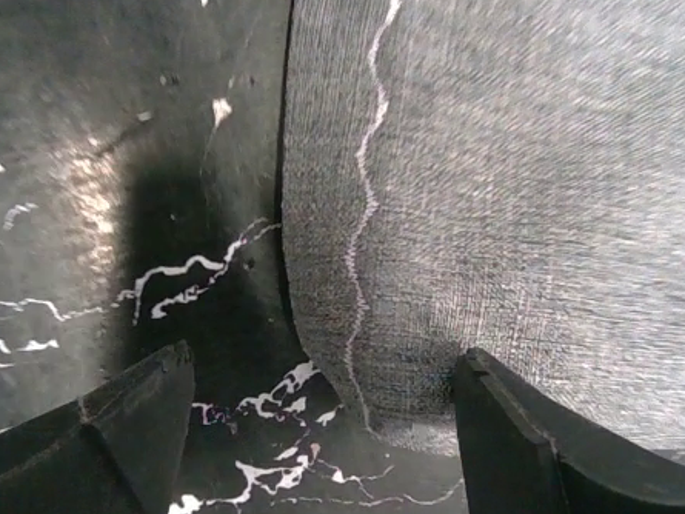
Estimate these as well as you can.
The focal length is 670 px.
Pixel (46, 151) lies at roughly 15.6 cm from the camera.
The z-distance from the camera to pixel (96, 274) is 16.3 cm.
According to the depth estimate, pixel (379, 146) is 16.1 cm from the camera.
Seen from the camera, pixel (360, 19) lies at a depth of 15.7 cm.
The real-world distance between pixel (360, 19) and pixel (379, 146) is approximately 3.0 cm.
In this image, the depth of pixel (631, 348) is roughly 17.3 cm.
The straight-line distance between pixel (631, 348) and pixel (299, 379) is 8.8 cm.
